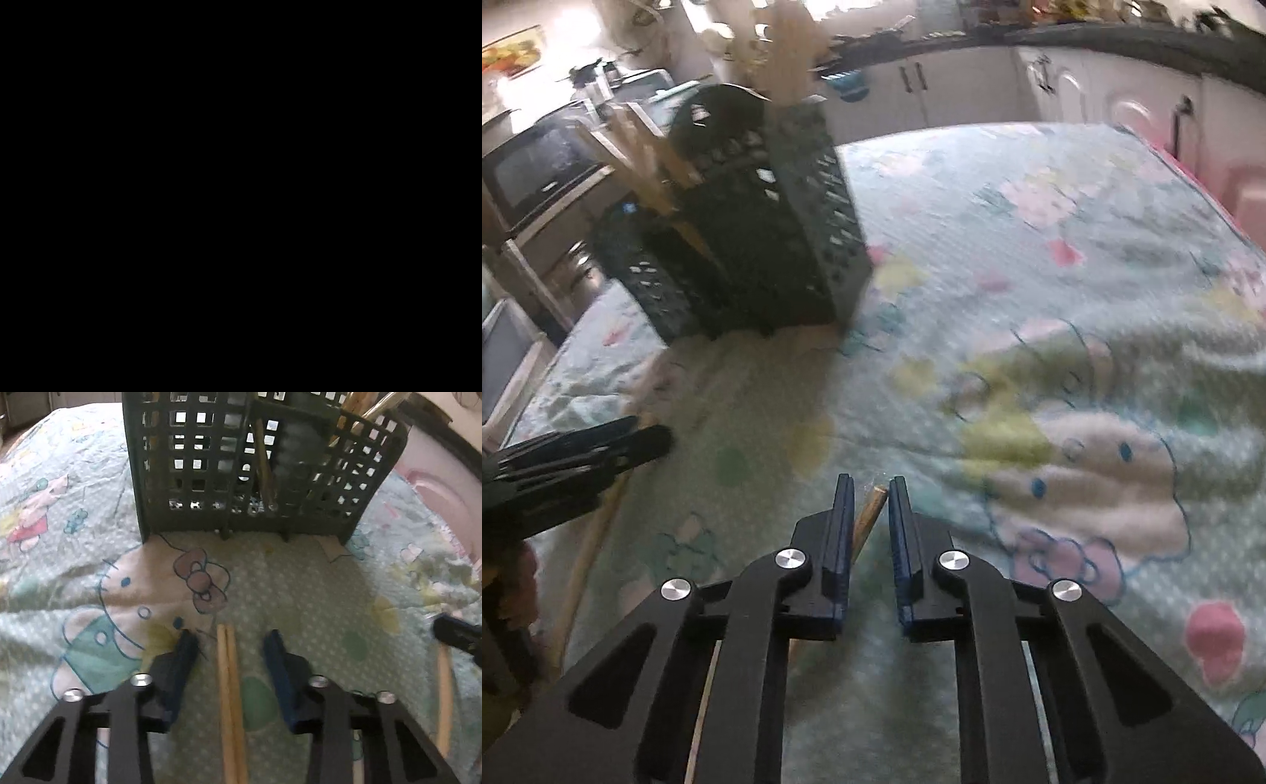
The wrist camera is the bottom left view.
[INFO] the cloth seen at x=40, y=552 z-depth: 12.3 cm
[INFO] the surface at x=371, y=685 depth: 12.2 cm
[INFO] the surface at x=241, y=476 observed depth: 13.0 cm
[INFO] 3D distance between the dark green rack seen at x=248, y=465 and the surface at x=206, y=501: 3.6 cm
